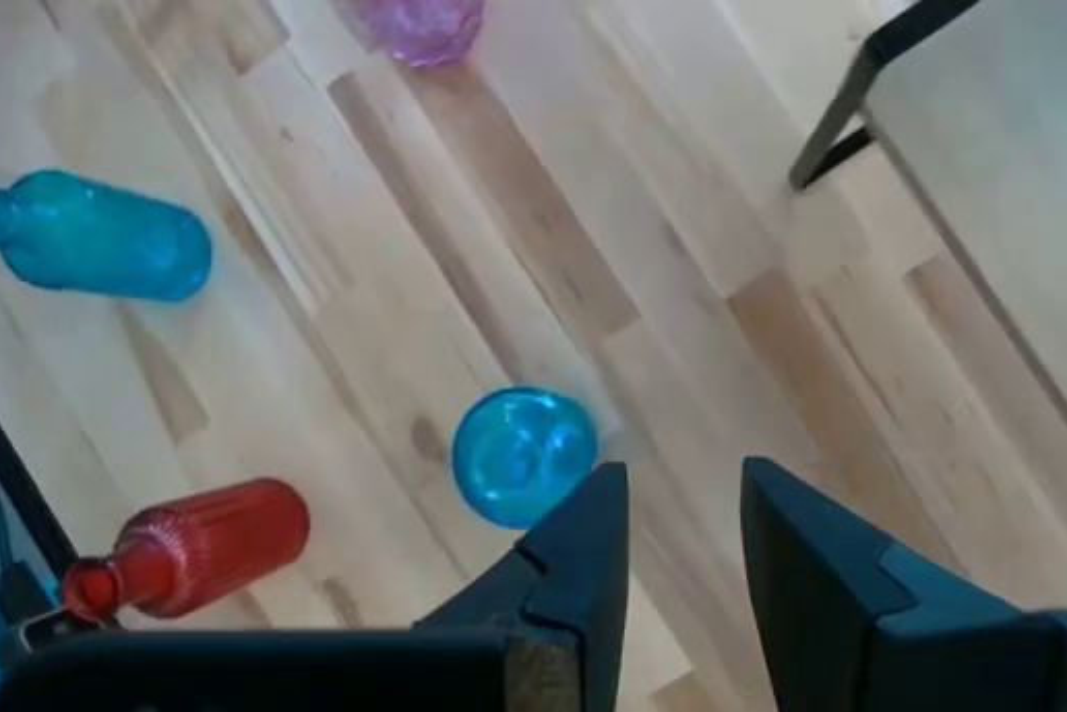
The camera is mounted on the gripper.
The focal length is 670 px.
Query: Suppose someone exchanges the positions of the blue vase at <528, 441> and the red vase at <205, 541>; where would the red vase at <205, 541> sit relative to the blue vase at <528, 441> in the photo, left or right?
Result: right
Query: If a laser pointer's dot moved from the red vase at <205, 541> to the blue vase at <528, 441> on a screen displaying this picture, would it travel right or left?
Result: right
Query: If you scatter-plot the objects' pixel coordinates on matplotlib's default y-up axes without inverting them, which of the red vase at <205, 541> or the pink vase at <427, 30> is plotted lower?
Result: the pink vase
